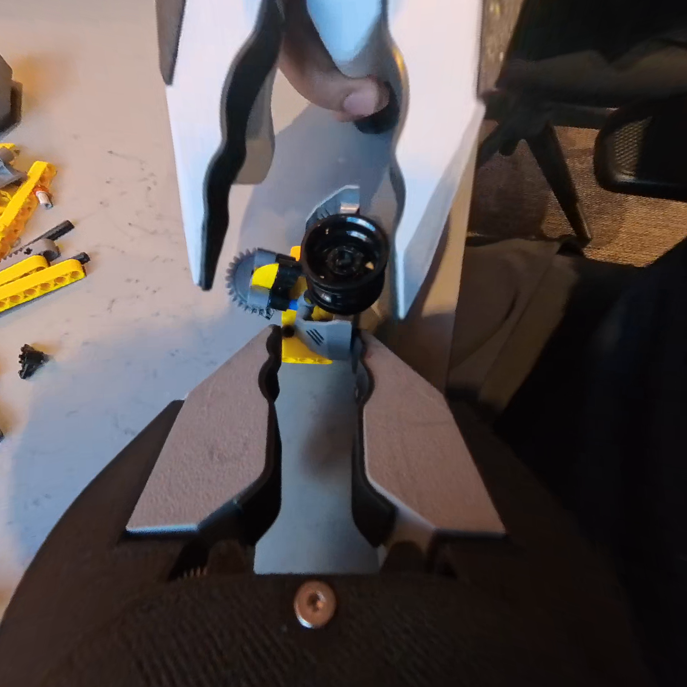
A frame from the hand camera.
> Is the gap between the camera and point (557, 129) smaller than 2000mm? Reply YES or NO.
YES
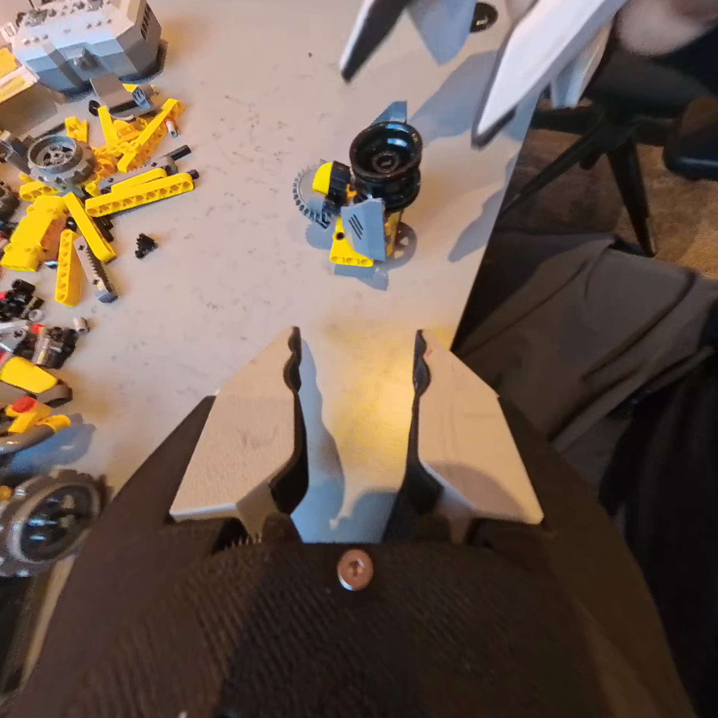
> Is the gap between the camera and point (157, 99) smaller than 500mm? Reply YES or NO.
YES
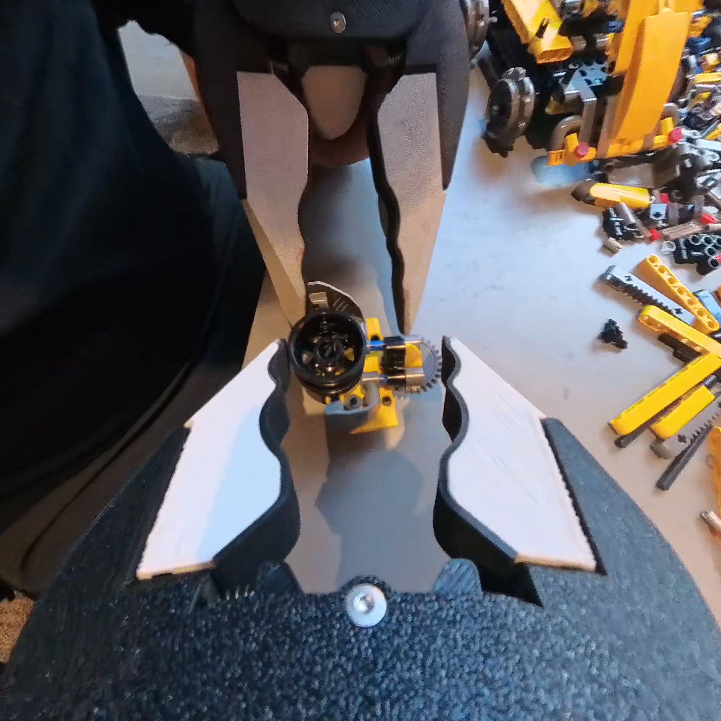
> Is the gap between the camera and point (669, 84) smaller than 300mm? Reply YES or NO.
YES
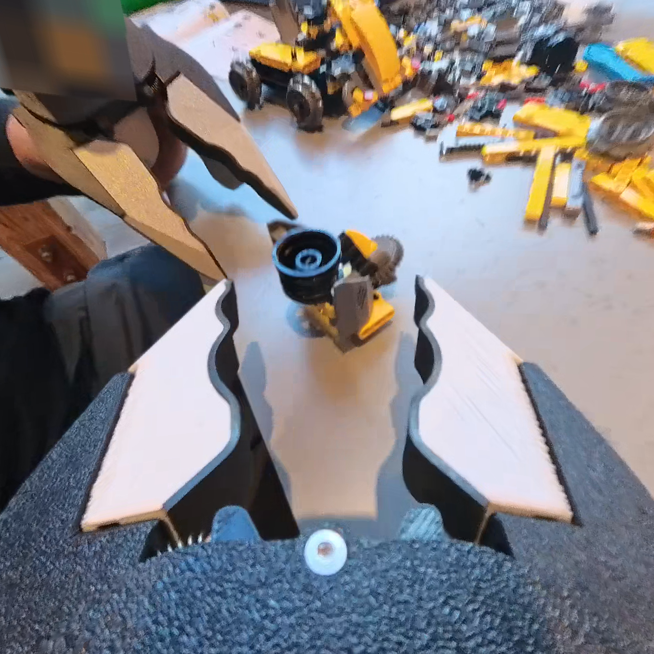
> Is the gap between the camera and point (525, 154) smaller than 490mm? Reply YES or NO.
YES
